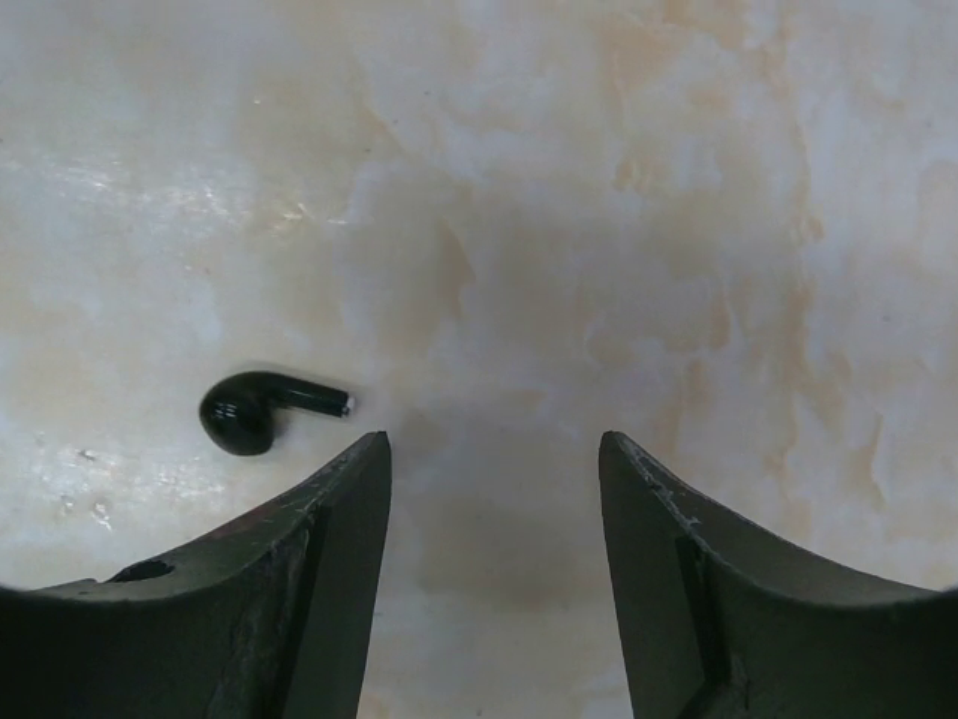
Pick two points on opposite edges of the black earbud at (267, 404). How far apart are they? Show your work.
Actual size ~ 2.5 cm
Opposite edges: (207, 432), (317, 383)
Apparent size = sqrt((317 - 207)**2 + (432 - 383)**2) = 120 px
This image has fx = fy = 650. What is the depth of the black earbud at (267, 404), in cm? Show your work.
Depth = focal length * actual size / apparent size = 650 * 2.5 / 120 = 13.5 cm
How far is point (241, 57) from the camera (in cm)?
13.6
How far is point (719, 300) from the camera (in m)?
0.165
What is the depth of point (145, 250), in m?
0.138
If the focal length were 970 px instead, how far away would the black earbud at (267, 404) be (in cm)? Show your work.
Depth = focal length * actual size / apparent size = 970 * 2.5 / 120 = 20.2 cm
